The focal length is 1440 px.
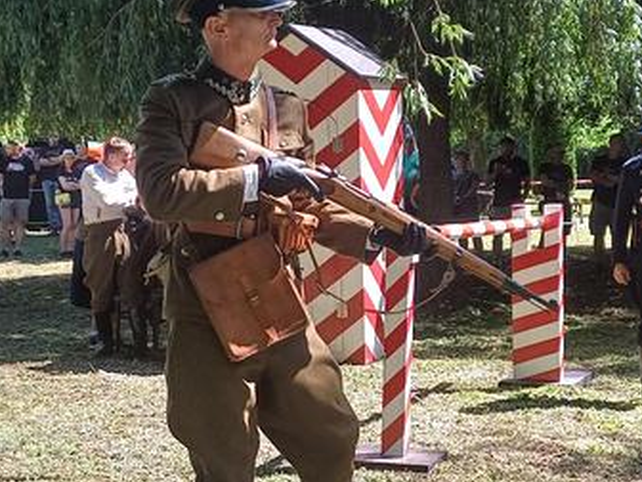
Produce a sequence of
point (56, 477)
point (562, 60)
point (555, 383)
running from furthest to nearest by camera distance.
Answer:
1. point (562, 60)
2. point (555, 383)
3. point (56, 477)

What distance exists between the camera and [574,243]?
83.8 feet

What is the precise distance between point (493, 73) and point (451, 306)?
2.77 m

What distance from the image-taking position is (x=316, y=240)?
4.90 metres

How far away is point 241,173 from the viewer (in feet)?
14.4

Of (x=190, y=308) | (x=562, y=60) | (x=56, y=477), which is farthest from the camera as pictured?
(x=562, y=60)

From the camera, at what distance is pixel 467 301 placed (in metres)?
15.5

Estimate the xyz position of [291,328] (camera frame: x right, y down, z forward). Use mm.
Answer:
(-95, 280, 4620)

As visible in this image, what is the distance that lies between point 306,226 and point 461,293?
11.2 metres

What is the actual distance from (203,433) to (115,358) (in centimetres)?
785

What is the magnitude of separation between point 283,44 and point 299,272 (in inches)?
268

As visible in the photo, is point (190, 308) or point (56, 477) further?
point (56, 477)

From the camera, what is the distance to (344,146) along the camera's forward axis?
11228 millimetres

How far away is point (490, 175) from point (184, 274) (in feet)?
62.0

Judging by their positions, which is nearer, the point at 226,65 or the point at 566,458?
the point at 226,65

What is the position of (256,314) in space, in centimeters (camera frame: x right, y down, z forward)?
(-20, 23, 455)

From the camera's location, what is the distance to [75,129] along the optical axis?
15205 mm

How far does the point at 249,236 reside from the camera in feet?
15.1

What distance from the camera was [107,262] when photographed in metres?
12.3

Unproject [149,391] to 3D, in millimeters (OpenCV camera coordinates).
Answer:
(-1244, 1093, 10493)

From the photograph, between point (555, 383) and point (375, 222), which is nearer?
point (375, 222)

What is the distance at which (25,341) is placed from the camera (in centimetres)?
1359

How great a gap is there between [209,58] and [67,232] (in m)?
17.5
